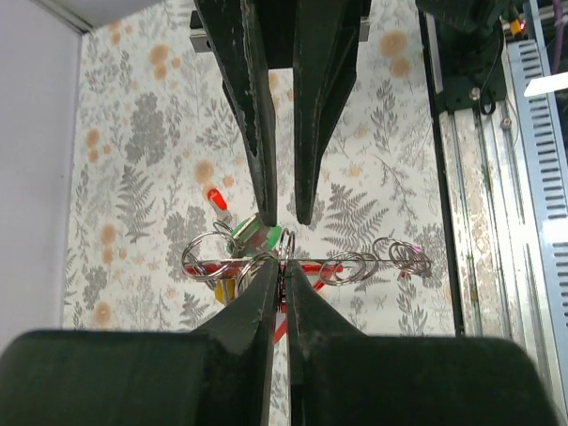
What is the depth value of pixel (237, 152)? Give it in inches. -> That's 23.8 in.
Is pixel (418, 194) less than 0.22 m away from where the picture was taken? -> No.
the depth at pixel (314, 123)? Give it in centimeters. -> Around 12.0 cm.
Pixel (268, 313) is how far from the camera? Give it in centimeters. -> Depth: 9.1 cm.
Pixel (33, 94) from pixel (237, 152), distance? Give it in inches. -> Estimated: 18.6 in.
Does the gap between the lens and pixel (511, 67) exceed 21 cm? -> Yes.
